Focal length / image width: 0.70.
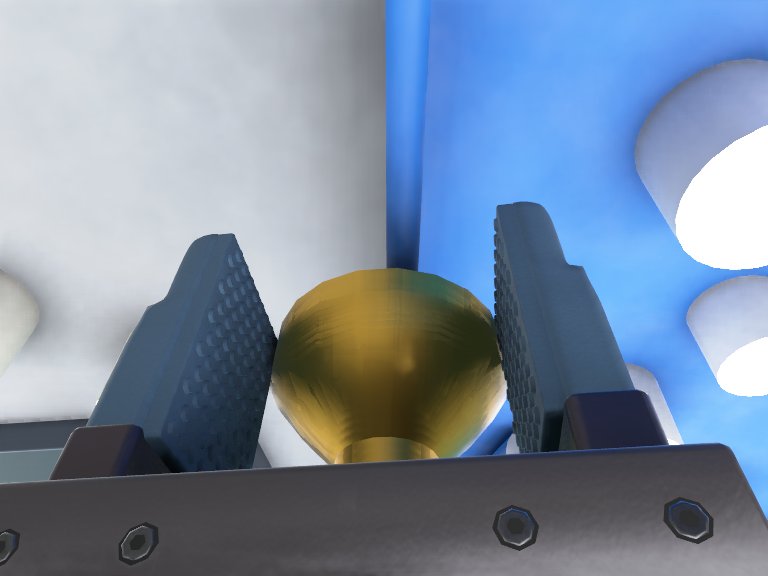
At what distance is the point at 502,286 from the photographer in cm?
11.1

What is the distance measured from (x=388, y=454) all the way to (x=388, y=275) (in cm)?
4.0

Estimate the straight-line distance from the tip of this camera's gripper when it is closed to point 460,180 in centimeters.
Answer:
12.8

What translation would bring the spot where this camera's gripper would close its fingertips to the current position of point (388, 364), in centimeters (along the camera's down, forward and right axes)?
(1.8, -1.5, 0.3)

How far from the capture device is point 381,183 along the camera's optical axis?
0.841ft

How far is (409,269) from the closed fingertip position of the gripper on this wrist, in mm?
10

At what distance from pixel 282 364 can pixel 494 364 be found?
5.0 cm

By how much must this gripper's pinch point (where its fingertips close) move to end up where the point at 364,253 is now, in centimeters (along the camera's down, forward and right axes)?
(-1.7, 15.4, -0.8)

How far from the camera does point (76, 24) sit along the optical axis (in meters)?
0.212

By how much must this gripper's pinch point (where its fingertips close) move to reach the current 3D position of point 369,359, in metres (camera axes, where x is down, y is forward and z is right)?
(0.017, -0.014, -0.001)

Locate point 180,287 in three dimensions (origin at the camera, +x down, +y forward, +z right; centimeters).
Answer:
(0.0, 10.9, -4.0)

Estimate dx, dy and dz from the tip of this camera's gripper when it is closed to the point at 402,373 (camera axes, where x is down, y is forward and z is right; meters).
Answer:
(0.020, -0.015, 0.006)

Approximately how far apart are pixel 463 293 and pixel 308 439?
2.00 inches

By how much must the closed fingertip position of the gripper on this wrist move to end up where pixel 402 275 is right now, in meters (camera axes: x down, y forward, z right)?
(-0.001, -0.005, 0.007)

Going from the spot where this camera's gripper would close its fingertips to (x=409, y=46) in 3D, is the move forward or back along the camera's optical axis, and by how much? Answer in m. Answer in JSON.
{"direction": "back", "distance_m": 0.033}

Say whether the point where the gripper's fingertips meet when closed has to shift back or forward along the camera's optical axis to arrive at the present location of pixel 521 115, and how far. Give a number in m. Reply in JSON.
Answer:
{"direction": "forward", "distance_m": 0.093}

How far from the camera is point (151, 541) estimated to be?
0.063 meters

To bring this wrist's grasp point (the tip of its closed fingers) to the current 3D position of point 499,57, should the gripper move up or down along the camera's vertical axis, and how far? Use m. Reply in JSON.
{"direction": "up", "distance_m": 0.087}

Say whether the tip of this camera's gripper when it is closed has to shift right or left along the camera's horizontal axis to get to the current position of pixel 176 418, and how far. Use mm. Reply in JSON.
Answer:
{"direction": "left", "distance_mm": 32}

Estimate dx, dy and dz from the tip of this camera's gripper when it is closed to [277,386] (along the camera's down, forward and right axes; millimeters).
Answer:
(26, 2, -24)
